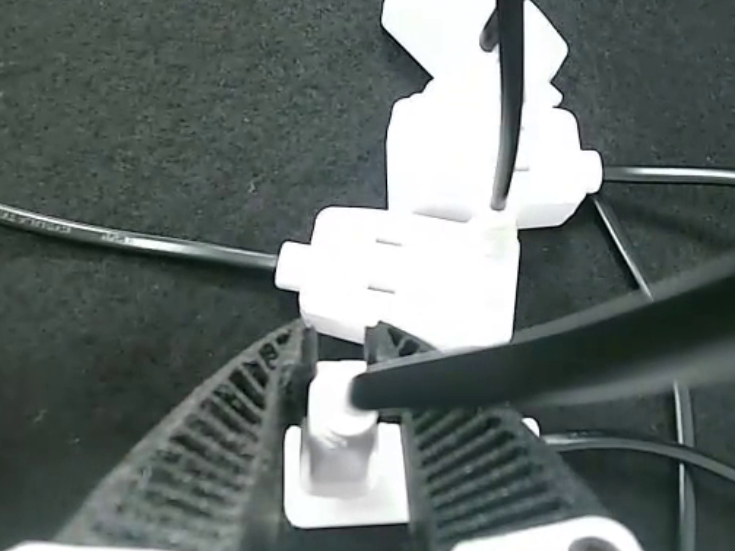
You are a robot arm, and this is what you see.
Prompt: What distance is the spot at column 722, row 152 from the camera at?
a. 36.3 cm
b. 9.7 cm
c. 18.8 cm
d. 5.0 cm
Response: c. 18.8 cm

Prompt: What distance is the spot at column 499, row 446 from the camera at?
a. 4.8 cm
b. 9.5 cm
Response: b. 9.5 cm

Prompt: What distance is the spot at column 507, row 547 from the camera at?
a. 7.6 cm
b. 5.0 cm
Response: a. 7.6 cm

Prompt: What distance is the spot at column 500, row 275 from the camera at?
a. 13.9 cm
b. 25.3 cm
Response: a. 13.9 cm

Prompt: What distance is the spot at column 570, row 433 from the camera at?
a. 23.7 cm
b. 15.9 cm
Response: b. 15.9 cm

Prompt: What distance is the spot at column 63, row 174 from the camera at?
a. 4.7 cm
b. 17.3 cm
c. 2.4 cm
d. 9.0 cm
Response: b. 17.3 cm

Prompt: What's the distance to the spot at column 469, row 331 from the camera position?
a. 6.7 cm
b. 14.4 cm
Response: b. 14.4 cm

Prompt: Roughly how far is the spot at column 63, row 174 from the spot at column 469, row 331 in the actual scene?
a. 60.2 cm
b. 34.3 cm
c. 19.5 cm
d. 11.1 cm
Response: d. 11.1 cm

